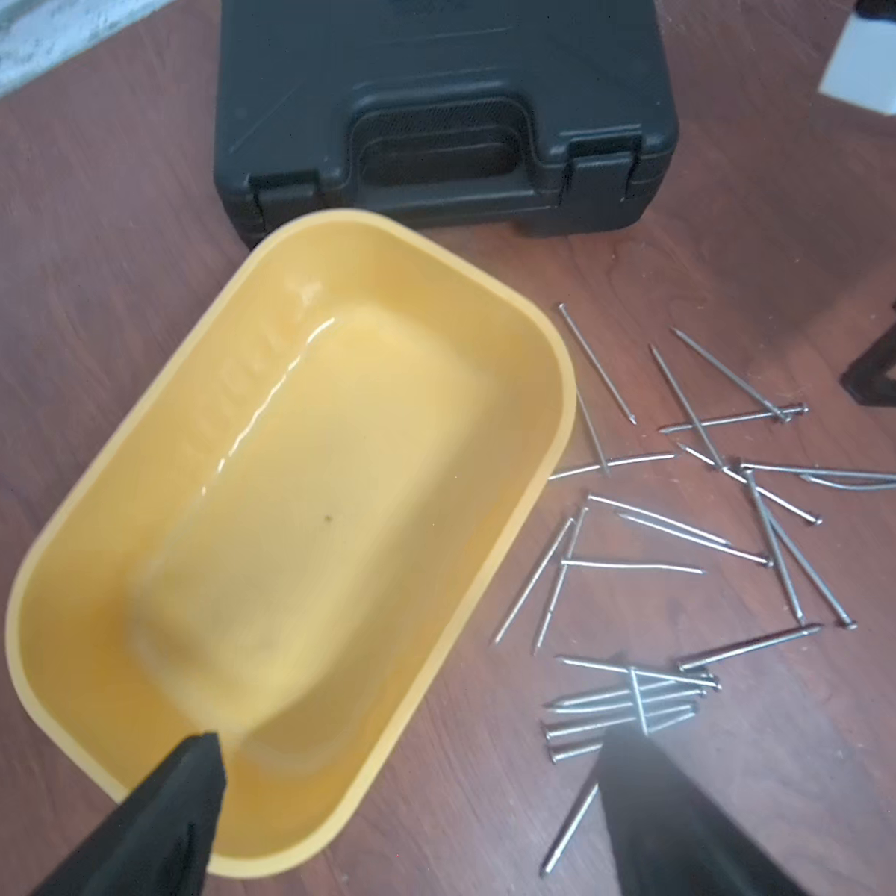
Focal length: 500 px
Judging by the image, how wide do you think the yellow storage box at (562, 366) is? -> 165 mm
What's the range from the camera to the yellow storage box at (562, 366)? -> 210 mm
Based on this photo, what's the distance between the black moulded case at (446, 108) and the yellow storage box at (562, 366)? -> 143 mm
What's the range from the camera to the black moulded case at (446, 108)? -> 251 mm
